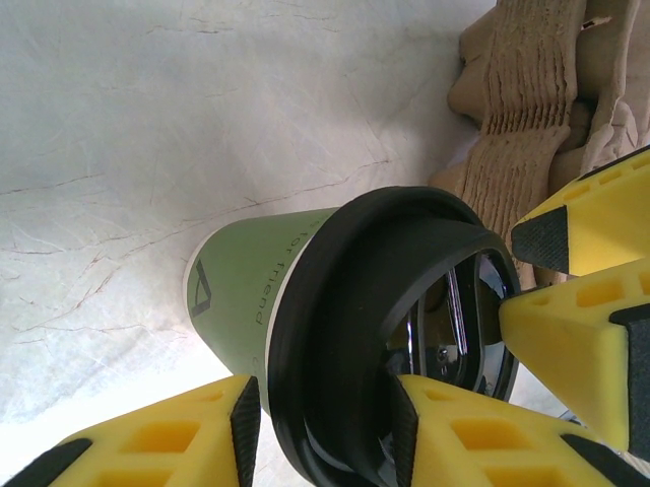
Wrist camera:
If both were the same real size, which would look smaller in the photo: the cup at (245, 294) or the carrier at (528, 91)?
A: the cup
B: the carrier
B

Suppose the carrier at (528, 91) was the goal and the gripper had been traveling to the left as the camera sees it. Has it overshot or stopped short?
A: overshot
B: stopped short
A

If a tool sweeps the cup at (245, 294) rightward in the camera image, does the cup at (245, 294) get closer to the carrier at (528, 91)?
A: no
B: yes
B

